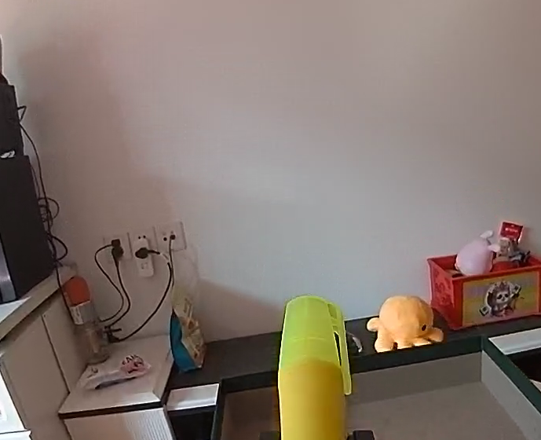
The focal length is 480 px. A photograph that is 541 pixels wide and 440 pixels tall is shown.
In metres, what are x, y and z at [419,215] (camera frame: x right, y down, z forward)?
(0.451, -0.022, 1.431)

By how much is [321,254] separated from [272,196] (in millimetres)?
228

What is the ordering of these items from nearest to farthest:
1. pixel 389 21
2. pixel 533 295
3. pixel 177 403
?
pixel 177 403
pixel 533 295
pixel 389 21

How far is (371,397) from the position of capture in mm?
460

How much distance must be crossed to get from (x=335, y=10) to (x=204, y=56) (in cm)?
40.2

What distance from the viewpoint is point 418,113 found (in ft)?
4.56

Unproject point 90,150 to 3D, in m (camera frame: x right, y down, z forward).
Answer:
(-0.537, -0.225, 1.381)

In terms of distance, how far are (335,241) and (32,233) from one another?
2.903ft

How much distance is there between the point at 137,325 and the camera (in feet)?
4.71

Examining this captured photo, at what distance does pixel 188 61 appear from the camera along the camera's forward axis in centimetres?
135.7

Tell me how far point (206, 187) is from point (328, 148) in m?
0.37

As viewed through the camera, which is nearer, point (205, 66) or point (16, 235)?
point (16, 235)

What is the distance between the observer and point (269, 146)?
1395mm

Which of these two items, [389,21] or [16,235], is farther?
[389,21]

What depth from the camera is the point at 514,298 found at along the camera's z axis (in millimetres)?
1256

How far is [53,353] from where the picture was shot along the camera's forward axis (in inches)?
45.64

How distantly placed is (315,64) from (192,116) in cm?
38.1

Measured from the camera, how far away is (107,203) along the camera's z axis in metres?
1.41

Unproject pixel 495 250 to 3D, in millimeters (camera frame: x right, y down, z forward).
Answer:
(653, 69, 1304)

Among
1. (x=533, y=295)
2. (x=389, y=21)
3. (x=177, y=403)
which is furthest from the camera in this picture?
(x=389, y=21)

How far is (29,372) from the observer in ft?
3.35

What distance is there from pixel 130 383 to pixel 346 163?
0.86 meters

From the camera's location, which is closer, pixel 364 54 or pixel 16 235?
pixel 16 235
